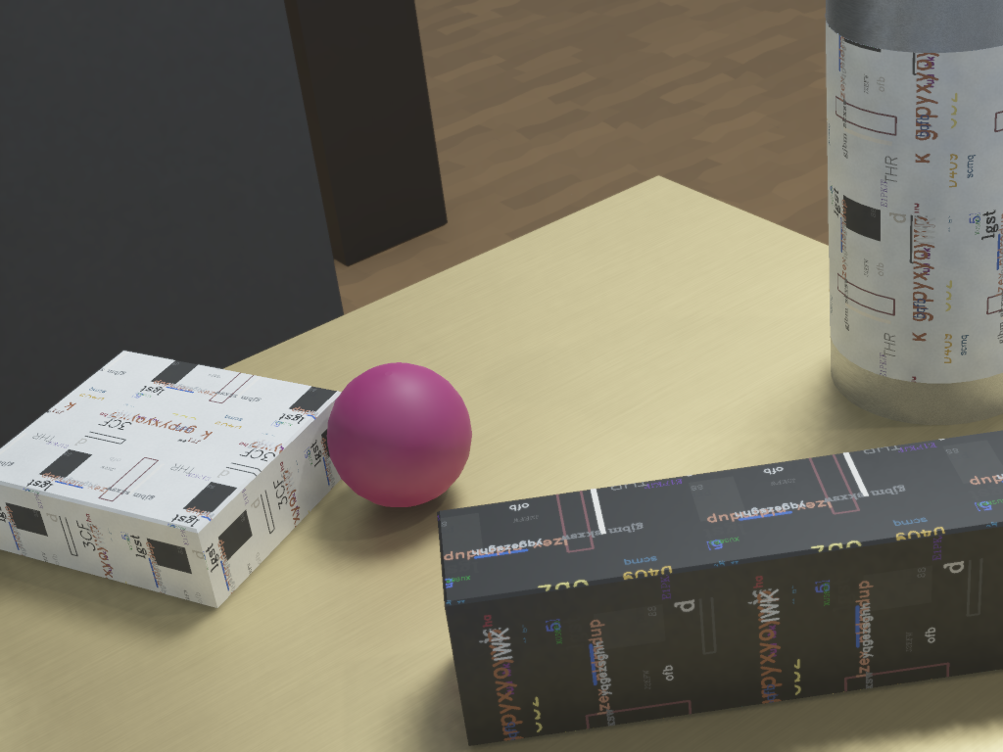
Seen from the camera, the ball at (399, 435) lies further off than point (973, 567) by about 7.9 cm.
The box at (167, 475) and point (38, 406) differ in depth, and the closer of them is the box at (167, 475).
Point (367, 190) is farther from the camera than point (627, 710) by 167.6 cm.
